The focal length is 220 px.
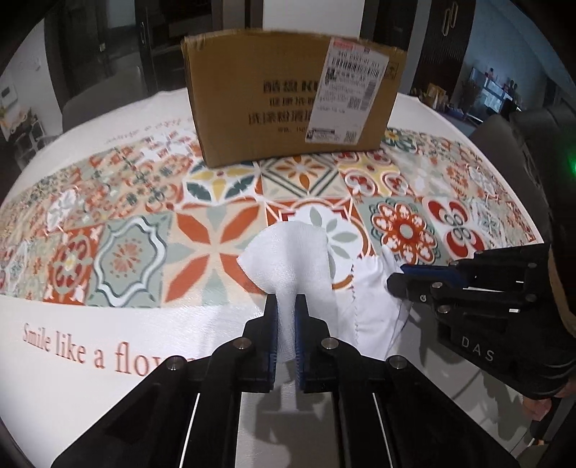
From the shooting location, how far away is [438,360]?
127 millimetres

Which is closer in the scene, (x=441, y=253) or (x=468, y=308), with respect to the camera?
(x=468, y=308)

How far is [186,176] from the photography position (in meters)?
0.226

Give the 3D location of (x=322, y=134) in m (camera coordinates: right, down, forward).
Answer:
(0.042, -0.126, 0.229)

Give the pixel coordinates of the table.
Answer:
(90, 378)

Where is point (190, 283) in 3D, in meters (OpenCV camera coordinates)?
(-0.072, 0.030, 0.157)

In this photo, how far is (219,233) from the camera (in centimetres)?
18.4

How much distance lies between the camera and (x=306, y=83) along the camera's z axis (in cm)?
17.0

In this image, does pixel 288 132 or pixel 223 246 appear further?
pixel 288 132

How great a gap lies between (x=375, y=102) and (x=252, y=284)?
0.235m

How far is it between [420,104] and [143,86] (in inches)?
33.00

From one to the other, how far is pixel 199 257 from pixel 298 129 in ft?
0.543

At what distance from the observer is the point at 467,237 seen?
0.198 meters

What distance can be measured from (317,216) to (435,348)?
15.6cm

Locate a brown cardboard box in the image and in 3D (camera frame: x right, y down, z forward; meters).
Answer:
[288,97], at (0.003, -0.142, 0.180)

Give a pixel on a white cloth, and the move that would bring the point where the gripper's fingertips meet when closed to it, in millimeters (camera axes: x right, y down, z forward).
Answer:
(288, 252), offset (2, -30, -3)

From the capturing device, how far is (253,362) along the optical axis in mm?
71

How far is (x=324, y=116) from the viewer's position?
0.207 meters

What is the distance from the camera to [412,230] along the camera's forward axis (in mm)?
197

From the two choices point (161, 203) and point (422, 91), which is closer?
point (161, 203)
